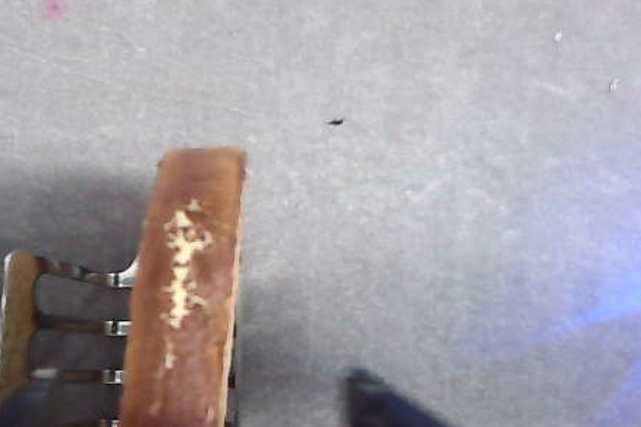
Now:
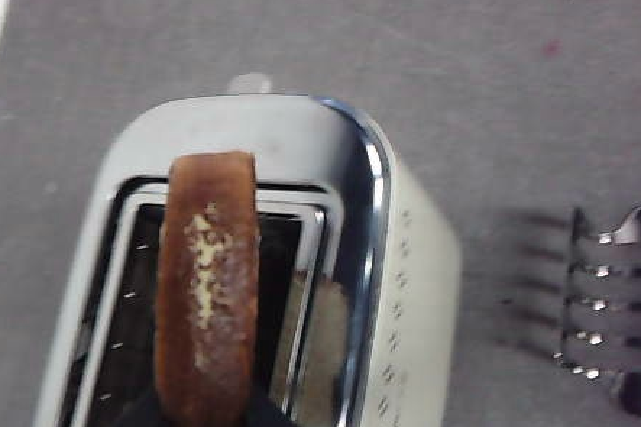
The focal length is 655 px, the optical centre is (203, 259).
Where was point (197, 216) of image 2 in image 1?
moved
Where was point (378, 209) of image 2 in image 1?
out of view
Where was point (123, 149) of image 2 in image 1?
out of view
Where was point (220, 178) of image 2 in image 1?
moved
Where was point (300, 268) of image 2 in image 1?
out of view
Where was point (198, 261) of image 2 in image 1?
moved
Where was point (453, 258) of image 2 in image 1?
out of view
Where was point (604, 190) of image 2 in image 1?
[118, 210]
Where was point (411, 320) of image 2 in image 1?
out of view
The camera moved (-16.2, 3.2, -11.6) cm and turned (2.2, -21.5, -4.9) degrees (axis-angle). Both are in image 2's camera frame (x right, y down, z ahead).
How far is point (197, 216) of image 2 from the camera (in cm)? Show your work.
Same point in image 1: it moved, so can't triangulate
Estimated depth ≈ 10.7 cm
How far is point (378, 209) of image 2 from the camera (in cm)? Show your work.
Same point in image 1: out of view, so can't triangulate
Estimated depth ≈ 26.4 cm
